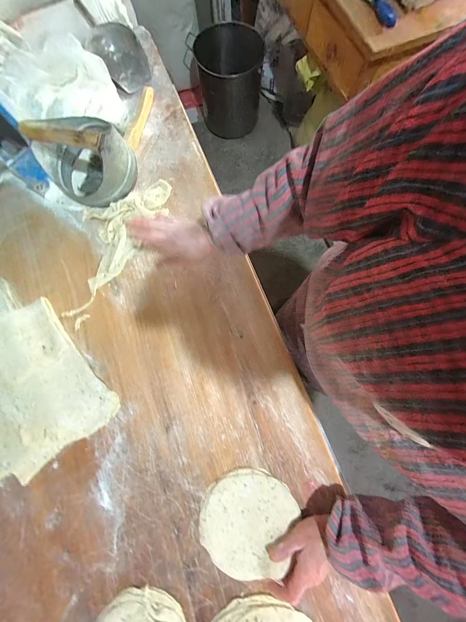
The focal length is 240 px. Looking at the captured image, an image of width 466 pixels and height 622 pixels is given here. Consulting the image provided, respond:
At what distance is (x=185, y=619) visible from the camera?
1.302 feet

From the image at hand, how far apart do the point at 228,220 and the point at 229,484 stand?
0.457 m

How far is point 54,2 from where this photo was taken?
2.606ft

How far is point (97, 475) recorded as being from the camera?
1.462 feet

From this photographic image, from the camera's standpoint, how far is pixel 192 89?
177.5cm

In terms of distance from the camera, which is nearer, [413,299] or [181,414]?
[413,299]

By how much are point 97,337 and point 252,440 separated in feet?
1.232

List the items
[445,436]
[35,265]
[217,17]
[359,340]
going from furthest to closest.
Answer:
[217,17] > [35,265] > [359,340] > [445,436]

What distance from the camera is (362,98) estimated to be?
22.1cm

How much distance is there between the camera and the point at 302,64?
1066 millimetres

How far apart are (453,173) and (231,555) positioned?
1.875 feet

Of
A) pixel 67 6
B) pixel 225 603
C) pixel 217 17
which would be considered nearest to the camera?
pixel 225 603

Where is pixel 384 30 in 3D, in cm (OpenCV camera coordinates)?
(46.7, -86.4, 73.7)

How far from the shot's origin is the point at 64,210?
0.568 metres

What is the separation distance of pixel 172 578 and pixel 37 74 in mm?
1123

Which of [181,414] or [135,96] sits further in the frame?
[135,96]

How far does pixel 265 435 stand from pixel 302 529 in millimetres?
142

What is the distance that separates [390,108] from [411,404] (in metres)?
0.221

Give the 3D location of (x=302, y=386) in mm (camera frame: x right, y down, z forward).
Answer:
(136, 148, 472)

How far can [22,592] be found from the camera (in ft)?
1.352

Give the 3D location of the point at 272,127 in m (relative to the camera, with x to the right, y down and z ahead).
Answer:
(0.268, -1.238, 1.610)

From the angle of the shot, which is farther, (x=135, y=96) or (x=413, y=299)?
(x=135, y=96)

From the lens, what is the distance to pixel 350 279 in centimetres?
19.4
